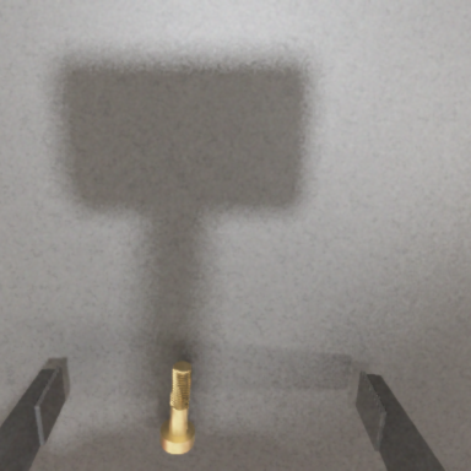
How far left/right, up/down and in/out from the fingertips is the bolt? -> 8 millimetres to the left / 12 millimetres down / 1 millimetre back
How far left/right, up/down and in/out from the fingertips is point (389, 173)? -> 41 millimetres to the right / 54 millimetres up / 6 millimetres forward
